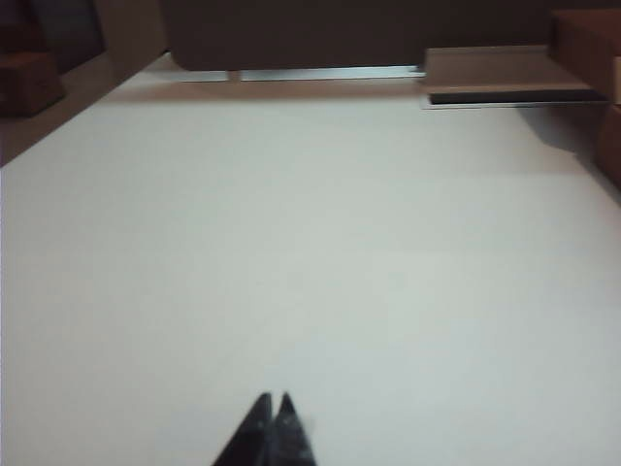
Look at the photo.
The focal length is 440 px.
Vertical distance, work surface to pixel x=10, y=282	0.0 inches
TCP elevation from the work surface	5.2 inches
